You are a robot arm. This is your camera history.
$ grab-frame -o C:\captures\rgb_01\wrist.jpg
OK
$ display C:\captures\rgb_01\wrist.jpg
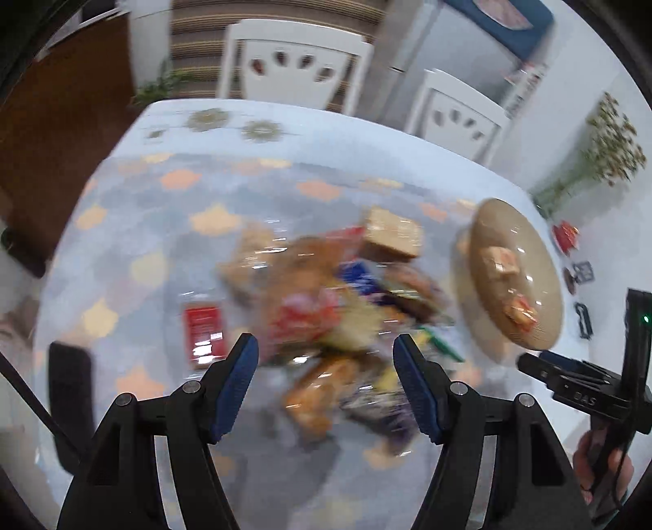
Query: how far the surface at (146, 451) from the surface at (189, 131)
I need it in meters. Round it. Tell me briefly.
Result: ~0.46 metres
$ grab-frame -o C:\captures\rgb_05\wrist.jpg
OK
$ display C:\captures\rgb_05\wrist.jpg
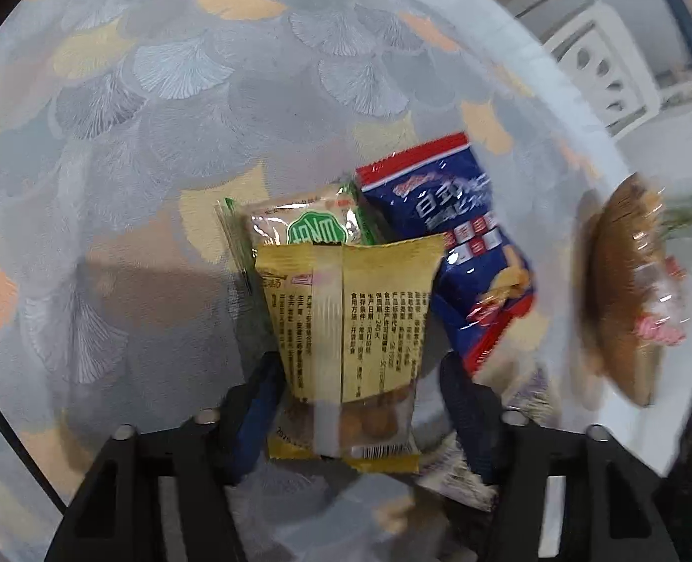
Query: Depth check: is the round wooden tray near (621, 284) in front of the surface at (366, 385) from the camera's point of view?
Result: no
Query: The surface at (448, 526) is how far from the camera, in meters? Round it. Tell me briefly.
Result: Roughly 0.15 metres.
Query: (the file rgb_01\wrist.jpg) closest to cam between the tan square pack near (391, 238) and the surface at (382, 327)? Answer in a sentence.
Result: The surface at (382, 327) is the nearer one.
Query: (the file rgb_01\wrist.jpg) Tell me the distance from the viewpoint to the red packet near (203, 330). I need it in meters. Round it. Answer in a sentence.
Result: The depth is 0.22 metres.
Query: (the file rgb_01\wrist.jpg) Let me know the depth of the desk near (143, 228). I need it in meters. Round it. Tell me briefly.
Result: Around 0.25 metres.
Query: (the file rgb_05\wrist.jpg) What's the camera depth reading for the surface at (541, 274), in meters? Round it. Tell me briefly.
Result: Somewhere near 0.20 metres.
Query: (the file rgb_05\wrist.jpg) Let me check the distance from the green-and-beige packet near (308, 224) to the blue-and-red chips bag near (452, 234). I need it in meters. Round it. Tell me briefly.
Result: Close to 0.06 metres.
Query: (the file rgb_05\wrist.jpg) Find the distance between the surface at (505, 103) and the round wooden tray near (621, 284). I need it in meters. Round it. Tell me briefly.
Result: roughly 0.18 metres
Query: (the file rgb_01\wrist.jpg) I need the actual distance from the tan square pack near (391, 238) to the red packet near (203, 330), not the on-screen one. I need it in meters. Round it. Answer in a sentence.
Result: That's roughly 0.23 metres.
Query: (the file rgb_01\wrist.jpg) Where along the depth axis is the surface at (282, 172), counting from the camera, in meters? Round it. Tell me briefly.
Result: About 0.34 metres.
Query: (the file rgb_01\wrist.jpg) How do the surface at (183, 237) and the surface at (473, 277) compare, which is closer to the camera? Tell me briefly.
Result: The surface at (183, 237), it seems.
